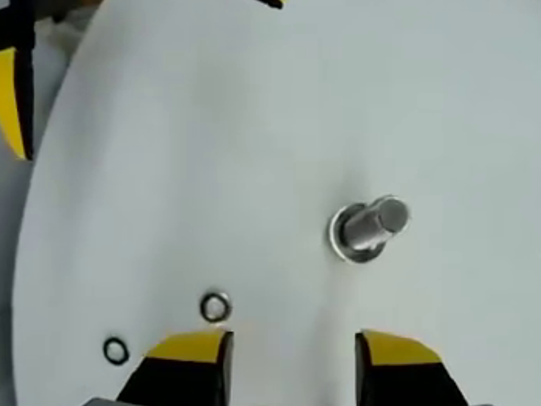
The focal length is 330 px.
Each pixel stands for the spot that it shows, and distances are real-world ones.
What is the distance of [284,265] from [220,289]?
40 mm

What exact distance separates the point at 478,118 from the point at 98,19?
0.34 metres

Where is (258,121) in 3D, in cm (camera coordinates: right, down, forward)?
(-0.8, -5.4, 21.4)

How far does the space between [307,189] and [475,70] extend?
0.658ft

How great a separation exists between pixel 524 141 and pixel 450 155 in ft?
0.31

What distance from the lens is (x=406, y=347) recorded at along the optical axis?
0.09m

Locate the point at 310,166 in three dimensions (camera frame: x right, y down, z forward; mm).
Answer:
(26, -23, 208)

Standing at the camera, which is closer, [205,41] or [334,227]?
[334,227]

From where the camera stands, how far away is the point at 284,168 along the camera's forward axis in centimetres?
20.7

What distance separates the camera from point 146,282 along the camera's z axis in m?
0.18

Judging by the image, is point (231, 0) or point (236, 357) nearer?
point (236, 357)

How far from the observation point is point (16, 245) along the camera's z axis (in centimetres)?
18.9

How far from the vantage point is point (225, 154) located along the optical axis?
8.15 inches

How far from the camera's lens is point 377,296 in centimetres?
19.0

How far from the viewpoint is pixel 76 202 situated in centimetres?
19.4

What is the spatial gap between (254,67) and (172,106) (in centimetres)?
6.6

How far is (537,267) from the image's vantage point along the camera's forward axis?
7.82 inches

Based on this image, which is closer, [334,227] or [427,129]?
[334,227]

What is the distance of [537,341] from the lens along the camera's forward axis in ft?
0.60

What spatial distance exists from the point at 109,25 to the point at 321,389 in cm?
32.1

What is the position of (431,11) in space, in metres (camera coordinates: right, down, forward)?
(0.158, -0.187, 0.255)
